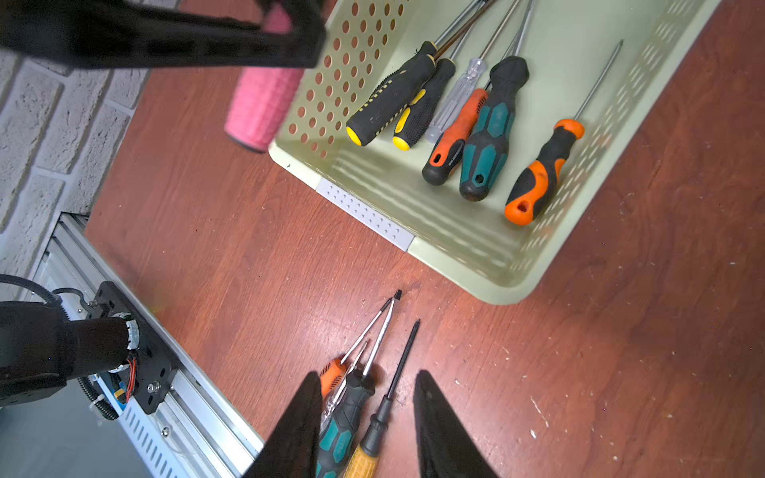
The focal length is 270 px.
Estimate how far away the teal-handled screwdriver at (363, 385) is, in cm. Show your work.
Real size ≈ 2.5 cm
Endpoints: (346, 379), (374, 390)
Apparent size = √((374 - 346)² + (390 - 379)²) = 30 px
Distance = focal length · real size / apparent size = 270 · 2.5 / 30 = 22.5 cm
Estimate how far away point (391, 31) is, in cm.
27.0
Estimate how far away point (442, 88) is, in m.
0.247
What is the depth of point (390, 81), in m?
0.235
